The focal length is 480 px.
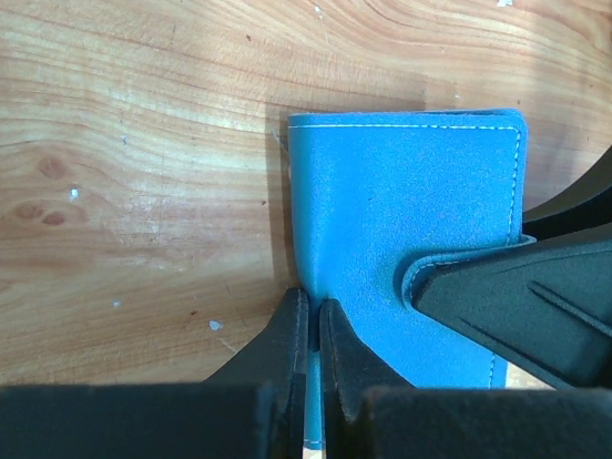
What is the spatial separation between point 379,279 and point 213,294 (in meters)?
0.05

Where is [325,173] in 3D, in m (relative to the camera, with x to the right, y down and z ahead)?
(0.005, -0.015, 0.133)

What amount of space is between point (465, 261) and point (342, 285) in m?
0.04

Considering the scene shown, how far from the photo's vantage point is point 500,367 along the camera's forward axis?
0.16 meters

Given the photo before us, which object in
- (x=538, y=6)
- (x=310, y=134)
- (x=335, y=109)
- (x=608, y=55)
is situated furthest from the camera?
(x=608, y=55)

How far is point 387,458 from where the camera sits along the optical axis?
0.03m

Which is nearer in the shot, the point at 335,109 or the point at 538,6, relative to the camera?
the point at 335,109

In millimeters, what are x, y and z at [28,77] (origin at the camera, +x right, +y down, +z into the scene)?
(-59, -32, 103)

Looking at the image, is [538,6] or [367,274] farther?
[538,6]

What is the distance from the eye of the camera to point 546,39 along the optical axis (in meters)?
0.21

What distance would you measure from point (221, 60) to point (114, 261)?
5.8 centimetres

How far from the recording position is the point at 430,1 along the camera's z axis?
0.550 ft

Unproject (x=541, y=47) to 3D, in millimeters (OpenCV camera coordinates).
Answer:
(105, -81, 211)

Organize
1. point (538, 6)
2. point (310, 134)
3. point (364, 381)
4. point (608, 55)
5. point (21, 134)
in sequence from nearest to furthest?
1. point (364, 381)
2. point (21, 134)
3. point (310, 134)
4. point (538, 6)
5. point (608, 55)

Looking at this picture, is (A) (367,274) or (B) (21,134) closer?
(B) (21,134)

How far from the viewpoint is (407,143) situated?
0.14 metres

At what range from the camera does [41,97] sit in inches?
4.13

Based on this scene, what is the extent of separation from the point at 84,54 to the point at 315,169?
61 mm

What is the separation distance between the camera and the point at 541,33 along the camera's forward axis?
209mm

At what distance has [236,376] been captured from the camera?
8.3 cm

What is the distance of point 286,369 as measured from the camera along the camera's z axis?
0.286 ft

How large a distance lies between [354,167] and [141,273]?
63 millimetres

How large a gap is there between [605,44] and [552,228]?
0.14 metres
